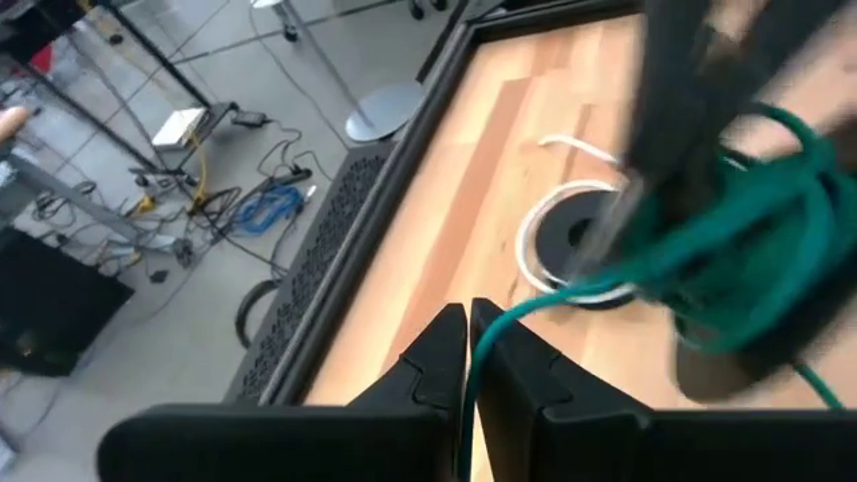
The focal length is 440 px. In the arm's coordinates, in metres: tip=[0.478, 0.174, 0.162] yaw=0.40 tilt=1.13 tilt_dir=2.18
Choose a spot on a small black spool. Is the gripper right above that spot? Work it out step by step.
Small black spool: pixel (567, 220)
Where the gripper would land: (582, 476)
Error right in the image ≈ 0.027 m (measured parallel to the ground, though from here the point appears left of the landing spot)
Error up in the image ≈ 0.132 m
Image right, in the arm's axes = (cos(yaw), sin(yaw)) = (cos(0.40), sin(0.40)) = (0.921, 0.389)
Image up, in the arm's axes = (-sin(yaw), cos(yaw)) = (-0.389, 0.921)
Move = error right × image right + error up × image up = 0.027 × (0.921, 0.389) + 0.132 × (-0.389, 0.921) = (-0.026, 0.132) m
Goal = tip + move = (0.478, 0.174) + (-0.026, 0.132) = (0.452, 0.306) m
Length of the move = √((-0.026)² + 0.132²) = 0.135 m
Lined up (within 0.02 m)? 0.135 ≥ 0.02, so no
